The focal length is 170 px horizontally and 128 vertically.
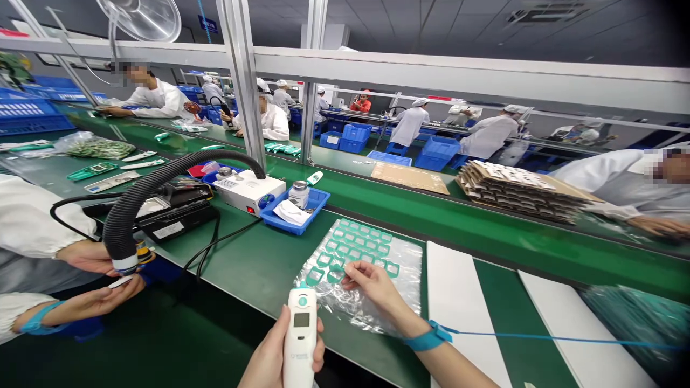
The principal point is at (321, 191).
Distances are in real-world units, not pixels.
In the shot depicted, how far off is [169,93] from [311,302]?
2.26m

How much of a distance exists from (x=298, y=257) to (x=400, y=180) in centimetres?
68.7

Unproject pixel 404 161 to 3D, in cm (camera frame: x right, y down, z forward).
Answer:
(82.6, -39.5, 168.1)

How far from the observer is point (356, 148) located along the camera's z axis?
3190mm

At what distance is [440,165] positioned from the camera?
8.994 ft

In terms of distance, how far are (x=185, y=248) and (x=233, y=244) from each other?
0.374 feet

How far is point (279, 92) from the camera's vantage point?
128.98 inches

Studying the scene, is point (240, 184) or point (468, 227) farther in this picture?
point (468, 227)

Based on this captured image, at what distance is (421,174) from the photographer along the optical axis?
940 millimetres

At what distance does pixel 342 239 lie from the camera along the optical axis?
0.43 meters

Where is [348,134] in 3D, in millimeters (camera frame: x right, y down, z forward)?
(472, -1384, 3053)

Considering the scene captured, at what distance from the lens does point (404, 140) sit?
2.95 meters

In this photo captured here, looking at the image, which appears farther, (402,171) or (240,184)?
(402,171)

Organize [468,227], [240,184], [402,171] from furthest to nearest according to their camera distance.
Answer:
[402,171] → [468,227] → [240,184]

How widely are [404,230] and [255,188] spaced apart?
1.605 ft

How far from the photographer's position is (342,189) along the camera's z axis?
71.8 centimetres

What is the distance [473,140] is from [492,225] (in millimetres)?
3144

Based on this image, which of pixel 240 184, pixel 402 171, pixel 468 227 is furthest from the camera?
pixel 402 171

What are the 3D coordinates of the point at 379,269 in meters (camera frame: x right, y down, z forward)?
(0.108, 0.194, 0.315)

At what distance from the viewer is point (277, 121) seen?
1.26 metres

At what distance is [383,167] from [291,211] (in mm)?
683

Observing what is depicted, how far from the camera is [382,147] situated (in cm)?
420.3
